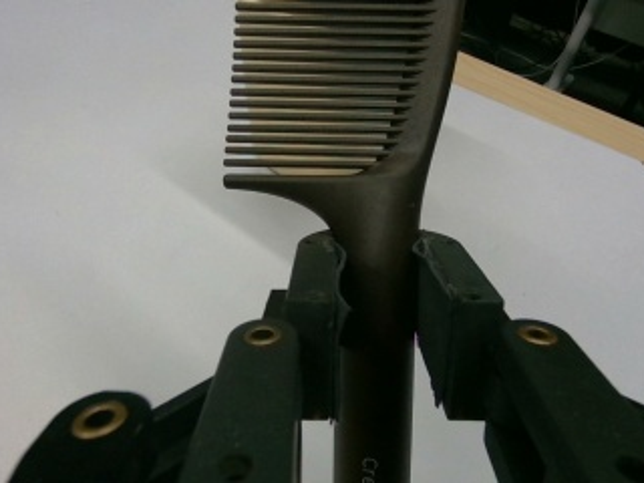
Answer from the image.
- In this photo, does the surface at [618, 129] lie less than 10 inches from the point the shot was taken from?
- nope
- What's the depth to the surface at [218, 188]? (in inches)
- Maybe 11 inches.
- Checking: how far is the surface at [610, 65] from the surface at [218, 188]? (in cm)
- Just about 193 centimeters.
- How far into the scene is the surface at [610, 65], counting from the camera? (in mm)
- Around 1649 millimeters.
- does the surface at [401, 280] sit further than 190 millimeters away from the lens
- nope
